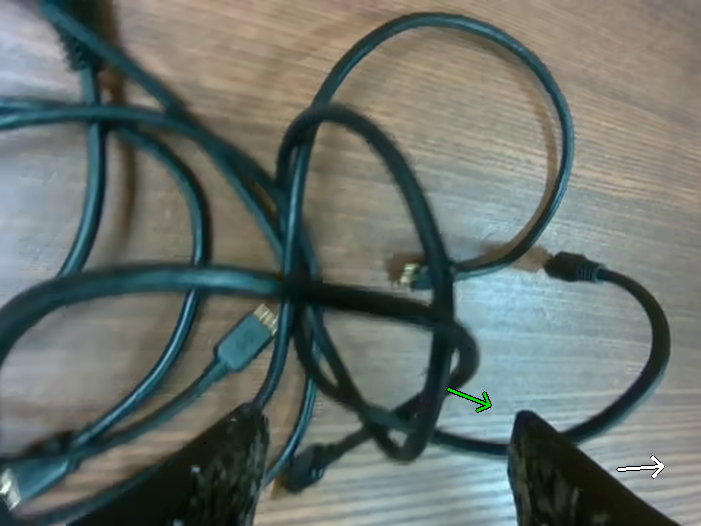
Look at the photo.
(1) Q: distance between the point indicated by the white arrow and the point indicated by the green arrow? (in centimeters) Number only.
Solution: 16.4
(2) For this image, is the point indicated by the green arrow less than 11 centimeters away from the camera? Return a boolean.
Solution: False
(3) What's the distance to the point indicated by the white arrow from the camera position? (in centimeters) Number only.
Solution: 30.4
